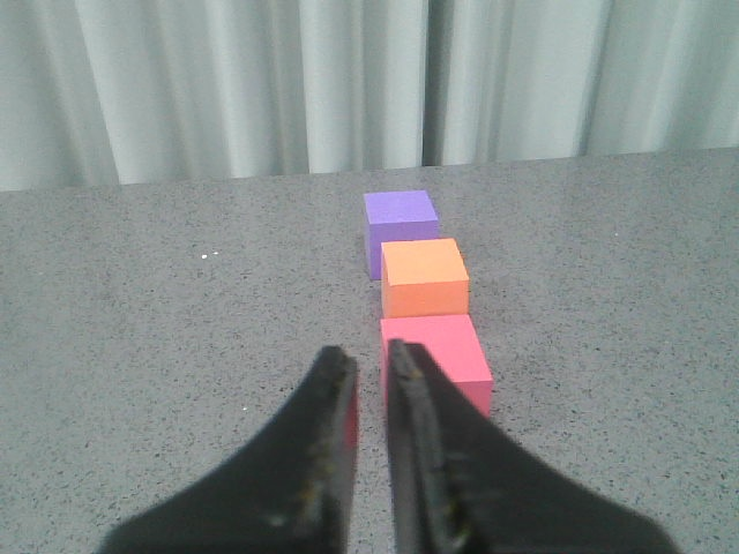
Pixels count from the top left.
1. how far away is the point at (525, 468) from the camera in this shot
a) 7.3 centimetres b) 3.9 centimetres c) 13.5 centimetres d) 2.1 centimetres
a)
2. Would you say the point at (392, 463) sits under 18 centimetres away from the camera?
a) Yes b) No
a)
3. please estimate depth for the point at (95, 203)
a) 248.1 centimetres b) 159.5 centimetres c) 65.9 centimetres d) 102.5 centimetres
c)
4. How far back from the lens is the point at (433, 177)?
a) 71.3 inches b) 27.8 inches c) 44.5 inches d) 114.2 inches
b)
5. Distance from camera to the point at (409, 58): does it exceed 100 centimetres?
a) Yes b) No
b)
